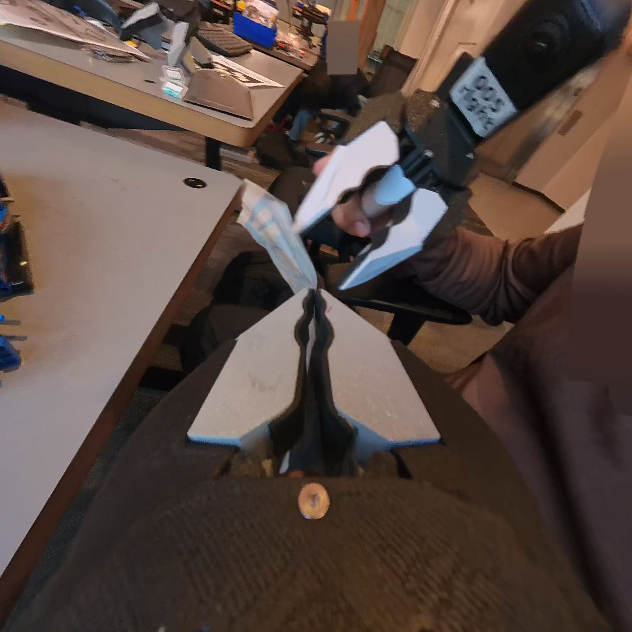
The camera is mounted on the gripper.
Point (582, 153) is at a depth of 178.5 inches.
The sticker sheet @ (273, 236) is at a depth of 5.5 inches.
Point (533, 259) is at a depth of 12.6 inches.
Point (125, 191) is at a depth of 14.3 inches.
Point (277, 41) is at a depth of 88.0 inches.
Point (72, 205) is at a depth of 12.4 inches.
